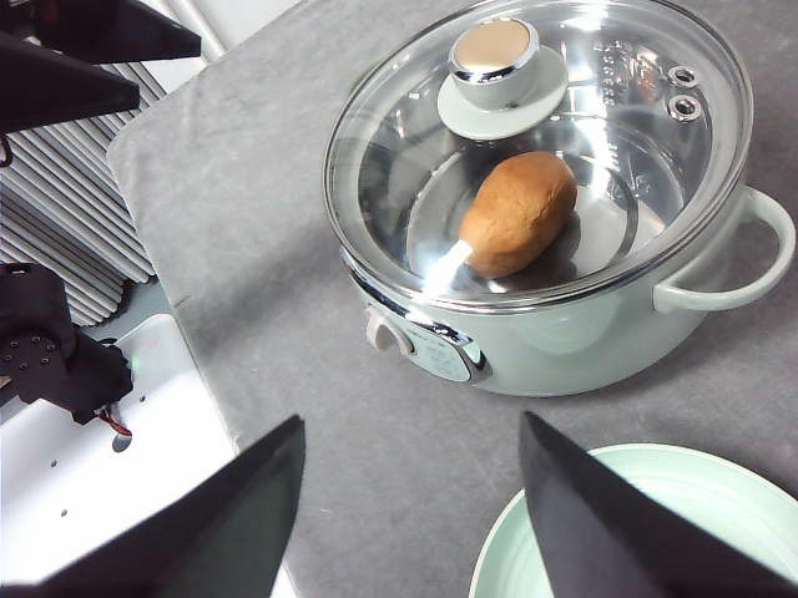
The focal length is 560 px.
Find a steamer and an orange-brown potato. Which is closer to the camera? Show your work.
Steamer: pixel (561, 349), depth ~ 29.9 cm
Orange-brown potato: pixel (519, 213), depth ~ 34.4 cm
Depths: 29.9 < 34.4
Answer: steamer
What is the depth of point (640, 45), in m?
0.340
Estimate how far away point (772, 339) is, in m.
0.358
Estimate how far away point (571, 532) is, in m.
0.093
